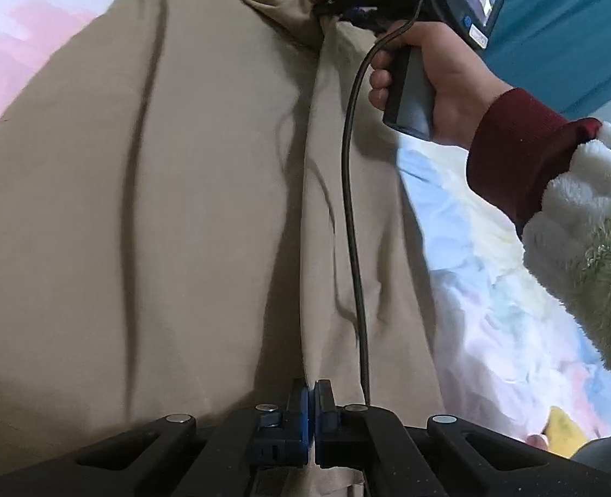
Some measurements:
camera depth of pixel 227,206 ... 19.1cm
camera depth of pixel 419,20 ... 29.7cm
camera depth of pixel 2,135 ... 13.2cm
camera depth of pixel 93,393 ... 11.2cm
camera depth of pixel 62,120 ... 15.9cm
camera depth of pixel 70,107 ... 16.6cm
